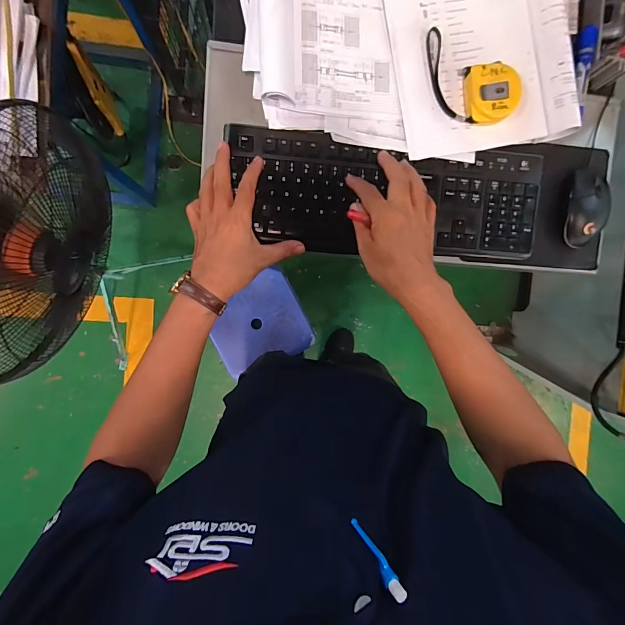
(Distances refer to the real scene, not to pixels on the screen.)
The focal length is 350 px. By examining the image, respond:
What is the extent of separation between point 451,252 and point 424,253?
0.414ft

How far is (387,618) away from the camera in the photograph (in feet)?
0.62

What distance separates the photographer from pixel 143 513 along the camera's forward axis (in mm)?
282

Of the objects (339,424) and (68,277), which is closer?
(339,424)

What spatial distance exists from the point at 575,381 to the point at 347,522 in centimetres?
147.8

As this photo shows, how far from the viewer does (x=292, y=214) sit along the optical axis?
0.47 m

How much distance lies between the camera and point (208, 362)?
1.57m

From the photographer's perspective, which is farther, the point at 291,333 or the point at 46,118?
the point at 291,333

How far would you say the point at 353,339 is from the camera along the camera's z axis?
5.302ft

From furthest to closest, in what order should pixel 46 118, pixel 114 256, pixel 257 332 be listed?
pixel 114 256, pixel 257 332, pixel 46 118

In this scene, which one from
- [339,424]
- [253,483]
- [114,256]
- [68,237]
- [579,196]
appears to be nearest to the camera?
[253,483]

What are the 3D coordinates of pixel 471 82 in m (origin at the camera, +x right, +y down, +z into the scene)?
(0.209, -0.303, 0.463)

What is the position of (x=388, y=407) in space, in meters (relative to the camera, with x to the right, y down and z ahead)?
(0.096, 0.121, 0.445)

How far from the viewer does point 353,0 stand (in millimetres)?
467

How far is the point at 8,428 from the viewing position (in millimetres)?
1607

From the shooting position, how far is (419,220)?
0.41 meters

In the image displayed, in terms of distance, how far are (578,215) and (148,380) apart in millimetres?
633

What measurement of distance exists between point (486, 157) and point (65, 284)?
0.68 meters

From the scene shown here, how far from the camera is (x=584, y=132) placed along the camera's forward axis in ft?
1.77

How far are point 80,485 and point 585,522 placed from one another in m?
0.47

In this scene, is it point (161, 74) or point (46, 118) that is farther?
point (161, 74)

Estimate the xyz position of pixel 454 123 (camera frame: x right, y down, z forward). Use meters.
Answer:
(0.195, -0.259, 0.481)

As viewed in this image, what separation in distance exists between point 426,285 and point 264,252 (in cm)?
20.3
